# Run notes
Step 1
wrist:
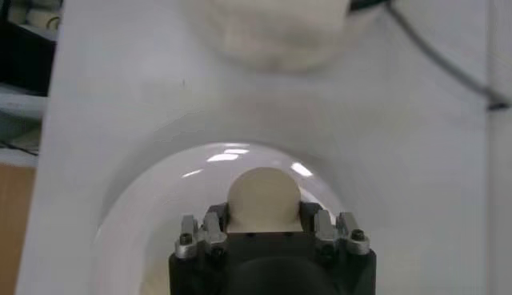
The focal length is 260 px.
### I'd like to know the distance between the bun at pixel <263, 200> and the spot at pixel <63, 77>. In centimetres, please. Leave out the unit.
31

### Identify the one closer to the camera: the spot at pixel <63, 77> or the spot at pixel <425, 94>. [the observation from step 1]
spot at pixel <63, 77>

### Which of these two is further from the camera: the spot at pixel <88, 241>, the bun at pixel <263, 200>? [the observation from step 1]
spot at pixel <88, 241>

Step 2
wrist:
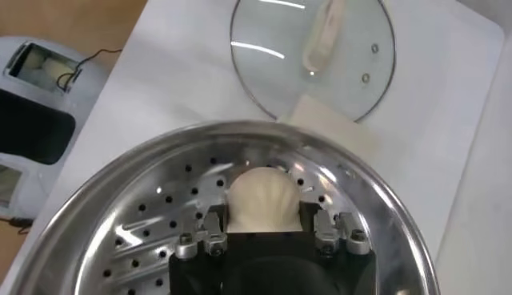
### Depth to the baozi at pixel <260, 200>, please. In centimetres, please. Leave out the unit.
23

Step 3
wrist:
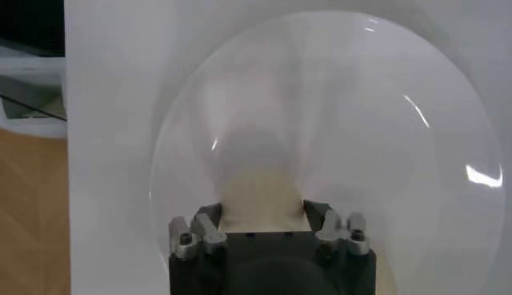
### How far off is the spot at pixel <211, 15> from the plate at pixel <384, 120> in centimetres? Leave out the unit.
20

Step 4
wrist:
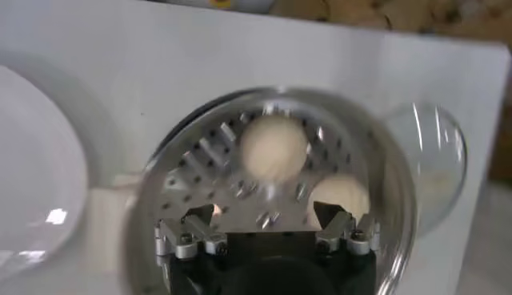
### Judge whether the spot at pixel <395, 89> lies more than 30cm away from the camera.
Yes

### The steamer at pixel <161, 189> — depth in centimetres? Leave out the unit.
29

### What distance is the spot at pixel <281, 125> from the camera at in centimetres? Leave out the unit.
27

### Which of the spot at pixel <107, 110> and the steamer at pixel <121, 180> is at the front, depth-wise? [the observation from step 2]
steamer at pixel <121, 180>

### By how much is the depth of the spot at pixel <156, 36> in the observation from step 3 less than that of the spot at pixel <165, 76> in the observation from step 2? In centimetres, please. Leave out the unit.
15

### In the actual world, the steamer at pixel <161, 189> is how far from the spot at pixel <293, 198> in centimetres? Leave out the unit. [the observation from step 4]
15

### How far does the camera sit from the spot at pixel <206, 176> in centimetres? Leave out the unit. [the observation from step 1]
33

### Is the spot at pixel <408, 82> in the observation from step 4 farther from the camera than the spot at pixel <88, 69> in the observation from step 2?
No

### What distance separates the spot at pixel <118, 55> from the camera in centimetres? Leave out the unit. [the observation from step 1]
34

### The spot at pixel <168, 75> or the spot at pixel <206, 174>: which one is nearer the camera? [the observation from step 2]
spot at pixel <206, 174>

